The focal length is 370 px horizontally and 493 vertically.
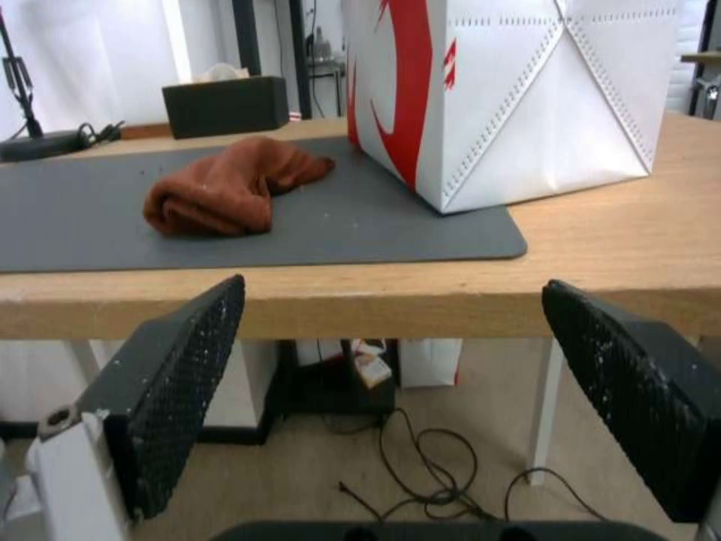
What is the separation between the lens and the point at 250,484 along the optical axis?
1070mm

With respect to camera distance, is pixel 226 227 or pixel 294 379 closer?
pixel 226 227

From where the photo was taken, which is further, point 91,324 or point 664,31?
point 664,31

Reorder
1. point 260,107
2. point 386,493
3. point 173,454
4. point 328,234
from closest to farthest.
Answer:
point 173,454
point 328,234
point 260,107
point 386,493

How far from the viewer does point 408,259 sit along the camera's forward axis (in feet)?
0.748

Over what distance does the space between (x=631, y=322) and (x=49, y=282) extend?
32.3 cm

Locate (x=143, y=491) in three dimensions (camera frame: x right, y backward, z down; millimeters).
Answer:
(-43, -70, 31)

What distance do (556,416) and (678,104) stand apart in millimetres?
1224

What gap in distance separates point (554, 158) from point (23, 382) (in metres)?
1.586

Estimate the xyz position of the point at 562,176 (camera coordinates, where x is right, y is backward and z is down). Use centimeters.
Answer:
(16.0, -29.5, -6.0)

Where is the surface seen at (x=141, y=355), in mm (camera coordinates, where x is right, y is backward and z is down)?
(-49, -80, 13)

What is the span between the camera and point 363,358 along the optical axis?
1.248m

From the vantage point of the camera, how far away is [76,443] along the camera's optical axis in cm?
6.0

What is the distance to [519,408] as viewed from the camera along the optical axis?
119.9 cm

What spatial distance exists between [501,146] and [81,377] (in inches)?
46.68

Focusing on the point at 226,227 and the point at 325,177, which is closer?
the point at 226,227

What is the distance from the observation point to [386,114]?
1.101 feet

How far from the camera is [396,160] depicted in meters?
0.332

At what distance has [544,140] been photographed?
282 millimetres

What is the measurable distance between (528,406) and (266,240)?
1.163 metres

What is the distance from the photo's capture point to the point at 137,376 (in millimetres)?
74

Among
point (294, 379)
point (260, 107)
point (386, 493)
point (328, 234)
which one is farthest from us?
point (294, 379)

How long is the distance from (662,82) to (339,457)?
1.027 m
